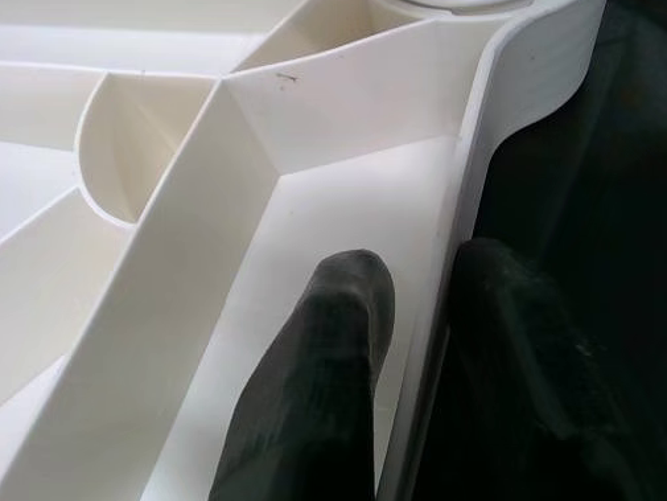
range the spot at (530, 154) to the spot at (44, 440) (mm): 115
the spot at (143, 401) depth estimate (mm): 118
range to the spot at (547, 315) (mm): 66
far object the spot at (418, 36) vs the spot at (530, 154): spot at (530, 154)
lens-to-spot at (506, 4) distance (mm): 99
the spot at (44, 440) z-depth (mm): 97
